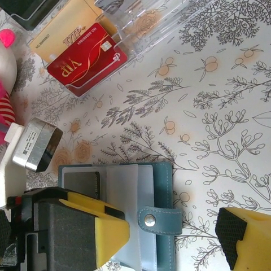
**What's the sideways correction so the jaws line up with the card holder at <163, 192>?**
Probably 4.8 centimetres right.

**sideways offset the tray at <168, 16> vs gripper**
Best guess: 6.4 centimetres right.

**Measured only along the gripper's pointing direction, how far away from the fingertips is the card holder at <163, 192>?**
Approximately 9.4 centimetres.

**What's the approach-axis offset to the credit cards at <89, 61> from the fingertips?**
20.3 centimetres or so.

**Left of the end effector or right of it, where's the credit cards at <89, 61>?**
Should be left.

